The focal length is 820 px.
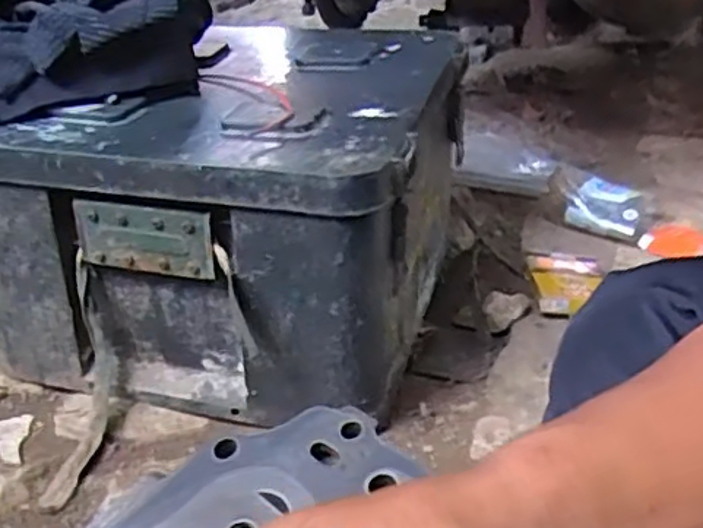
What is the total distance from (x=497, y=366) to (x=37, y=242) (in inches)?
15.58

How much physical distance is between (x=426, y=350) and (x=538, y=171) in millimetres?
454

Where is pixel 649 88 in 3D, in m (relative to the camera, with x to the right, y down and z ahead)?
(0.513, -0.302, 1.505)

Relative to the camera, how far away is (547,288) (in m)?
0.800

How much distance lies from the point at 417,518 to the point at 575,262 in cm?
65.5

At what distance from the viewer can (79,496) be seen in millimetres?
587

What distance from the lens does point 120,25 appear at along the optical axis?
25.25 inches

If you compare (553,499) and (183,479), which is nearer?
(553,499)

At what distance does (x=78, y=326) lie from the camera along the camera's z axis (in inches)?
26.07

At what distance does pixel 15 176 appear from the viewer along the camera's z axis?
1.937 feet

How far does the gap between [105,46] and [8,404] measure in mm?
317

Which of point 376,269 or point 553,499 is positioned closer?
point 553,499

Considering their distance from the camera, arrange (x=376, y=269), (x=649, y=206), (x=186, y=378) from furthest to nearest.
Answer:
1. (x=649, y=206)
2. (x=186, y=378)
3. (x=376, y=269)

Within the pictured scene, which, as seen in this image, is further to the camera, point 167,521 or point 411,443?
point 411,443

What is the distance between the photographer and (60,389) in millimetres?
696

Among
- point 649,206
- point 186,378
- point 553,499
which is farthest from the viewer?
point 649,206

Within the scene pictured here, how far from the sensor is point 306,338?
0.602 m

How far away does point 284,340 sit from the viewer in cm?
60.7

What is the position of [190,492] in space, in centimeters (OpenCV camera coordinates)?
(-7.5, 10.7, 37.3)

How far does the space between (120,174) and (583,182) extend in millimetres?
604

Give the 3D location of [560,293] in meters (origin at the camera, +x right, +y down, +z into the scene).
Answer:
(0.192, 0.029, 0.788)

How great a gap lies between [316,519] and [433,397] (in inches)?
18.54

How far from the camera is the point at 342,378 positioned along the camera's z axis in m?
0.610
